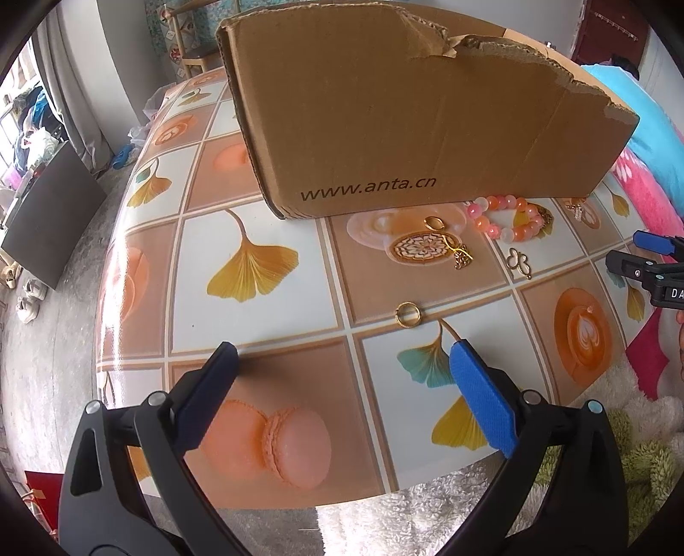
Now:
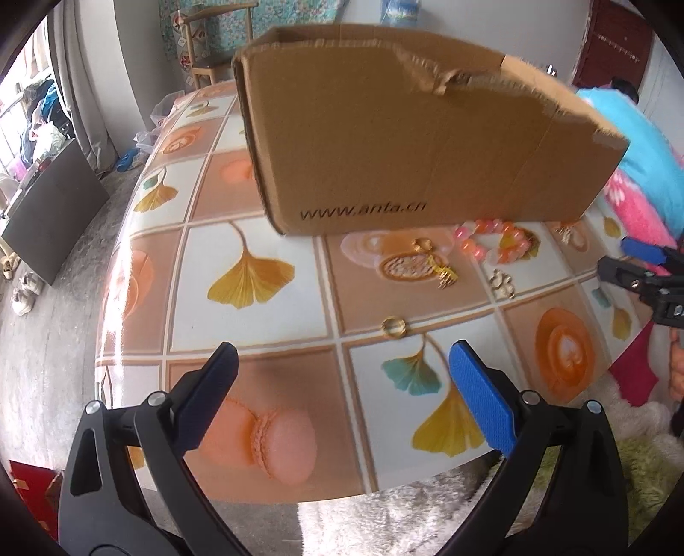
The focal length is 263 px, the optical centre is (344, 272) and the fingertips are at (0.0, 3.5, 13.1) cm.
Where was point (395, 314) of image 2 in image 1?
[409, 299]
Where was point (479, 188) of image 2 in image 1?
[491, 162]
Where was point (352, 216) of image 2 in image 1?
[357, 194]
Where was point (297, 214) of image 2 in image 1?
[297, 195]
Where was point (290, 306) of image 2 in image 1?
[295, 296]
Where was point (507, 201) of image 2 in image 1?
[519, 177]
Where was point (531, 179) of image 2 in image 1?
[544, 154]
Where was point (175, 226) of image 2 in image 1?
[170, 218]
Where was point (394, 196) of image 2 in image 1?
[401, 172]
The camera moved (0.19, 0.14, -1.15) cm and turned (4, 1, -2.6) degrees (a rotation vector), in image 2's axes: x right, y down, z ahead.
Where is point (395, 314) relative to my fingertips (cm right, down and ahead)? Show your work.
In image 1: (409, 299)
Lens distortion: small
Corrected for the turn = (409, 299) rotated by (-4, -1, 2.6) degrees = (403, 320)
Shift in x = 403 - 395 = 8 px, too small to triangulate
Depth by eye: about 13.9 cm
Right of the camera = (x - centre x) * depth / focal length = (395 - 344) * 13.9 / 263 = 2.7 cm
Down from the camera = (y - centre y) * depth / focal length = (314 - 272) * 13.9 / 263 = 2.2 cm
From the fingertips = (right, down, depth) - fingertips = (2.7, 2.2, 13.9) - (0.0, 3.5, 13.1) = (2.7, -1.3, 0.8) cm
Between the fingers? maybe
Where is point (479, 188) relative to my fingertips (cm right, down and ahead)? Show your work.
In image 1: (491, 162)
Lens distortion: too large to triangulate
Depth by eye: about 14.6 cm
Right of the camera: about 8.6 cm
Down from the camera: about -5.3 cm
From the fingertips = (right, down, depth) - fingertips = (8.6, -5.3, 14.6) - (0.0, 3.5, 13.1) = (8.6, -8.8, 1.5) cm
Between the fingers? no
